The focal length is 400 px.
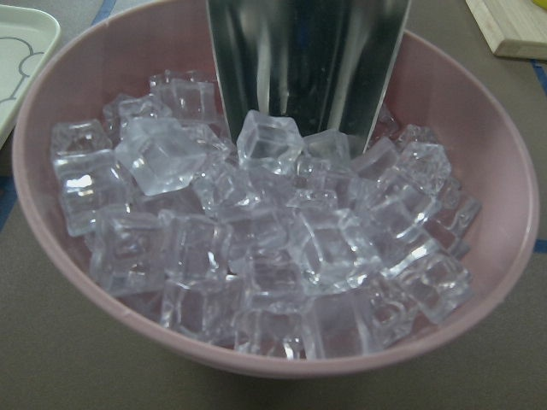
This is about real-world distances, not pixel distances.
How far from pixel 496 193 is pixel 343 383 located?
0.117m

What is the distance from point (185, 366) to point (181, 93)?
0.137 metres

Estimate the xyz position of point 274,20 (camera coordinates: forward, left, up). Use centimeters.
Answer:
(18.3, 0.0, 8.6)

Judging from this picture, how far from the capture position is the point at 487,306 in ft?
0.419

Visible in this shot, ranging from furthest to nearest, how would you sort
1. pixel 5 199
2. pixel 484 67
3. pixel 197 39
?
pixel 484 67, pixel 5 199, pixel 197 39

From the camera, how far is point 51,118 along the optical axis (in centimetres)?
15.9

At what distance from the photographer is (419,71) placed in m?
0.207

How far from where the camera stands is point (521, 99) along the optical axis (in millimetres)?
345

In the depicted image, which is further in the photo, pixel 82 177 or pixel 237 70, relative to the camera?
pixel 237 70

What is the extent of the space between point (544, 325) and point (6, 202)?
32.4 cm

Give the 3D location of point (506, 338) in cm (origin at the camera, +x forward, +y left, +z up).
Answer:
(22.5, -13.2, -7.5)

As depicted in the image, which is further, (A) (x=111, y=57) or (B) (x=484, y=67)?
(B) (x=484, y=67)

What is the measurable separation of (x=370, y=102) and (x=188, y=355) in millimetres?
149

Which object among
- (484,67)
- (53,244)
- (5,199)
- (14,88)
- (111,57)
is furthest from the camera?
(484,67)

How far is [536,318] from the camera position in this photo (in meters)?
0.234

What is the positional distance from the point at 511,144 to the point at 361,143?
70 millimetres

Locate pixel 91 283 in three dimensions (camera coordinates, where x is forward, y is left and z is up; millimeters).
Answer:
(123, 56, -23)

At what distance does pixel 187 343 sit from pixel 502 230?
130 millimetres

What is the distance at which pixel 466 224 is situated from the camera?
18.2 cm

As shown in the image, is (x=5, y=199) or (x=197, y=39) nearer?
(x=197, y=39)

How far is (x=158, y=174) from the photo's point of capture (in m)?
0.170

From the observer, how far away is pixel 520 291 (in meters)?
0.242

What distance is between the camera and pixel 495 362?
0.710ft
